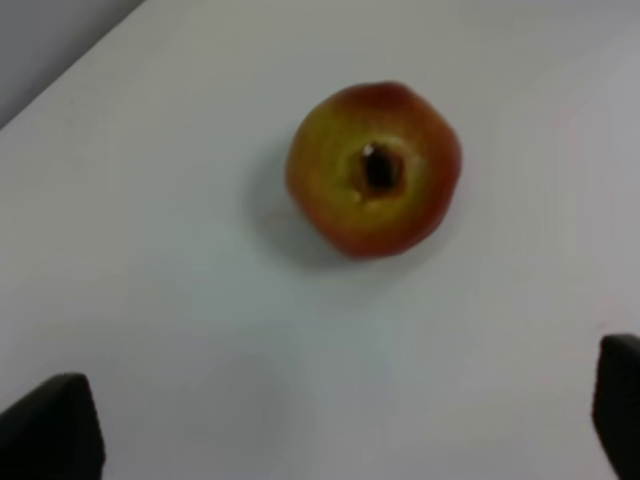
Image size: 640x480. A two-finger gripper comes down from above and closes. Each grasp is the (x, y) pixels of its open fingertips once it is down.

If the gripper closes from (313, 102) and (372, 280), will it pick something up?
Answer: Yes

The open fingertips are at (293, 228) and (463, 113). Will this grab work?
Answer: Yes

